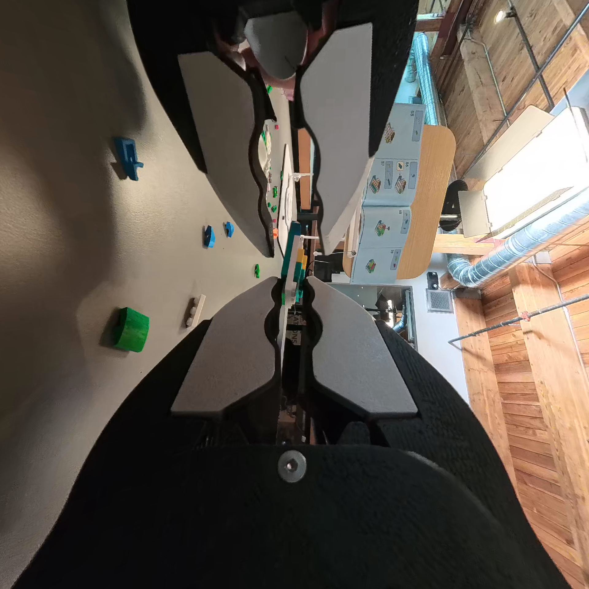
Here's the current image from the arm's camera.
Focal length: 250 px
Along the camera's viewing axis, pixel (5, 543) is 7 cm out.
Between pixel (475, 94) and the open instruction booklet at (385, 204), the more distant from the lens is pixel (475, 94).
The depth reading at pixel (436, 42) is 481 cm.
